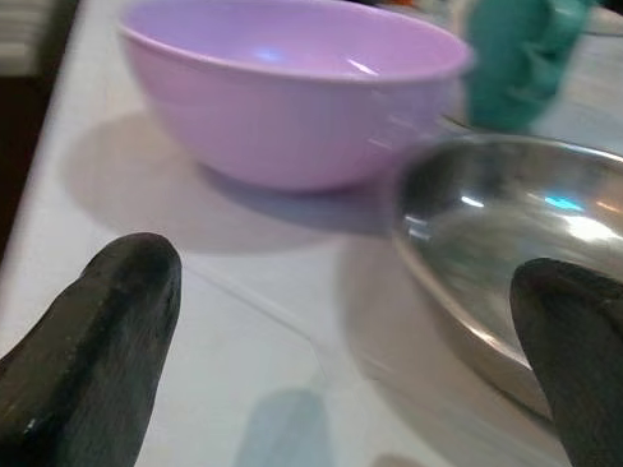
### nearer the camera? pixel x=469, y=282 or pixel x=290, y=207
Pixel x=469, y=282.

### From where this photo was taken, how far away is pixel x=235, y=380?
5.6 inches.

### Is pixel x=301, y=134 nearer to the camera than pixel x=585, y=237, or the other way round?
Pixel x=301, y=134.

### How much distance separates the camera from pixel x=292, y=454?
5.0 inches.

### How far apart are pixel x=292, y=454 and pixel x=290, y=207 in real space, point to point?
4.4 inches.

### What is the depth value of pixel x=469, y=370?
6.1 inches.

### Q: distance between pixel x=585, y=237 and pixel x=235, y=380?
6.1 inches.

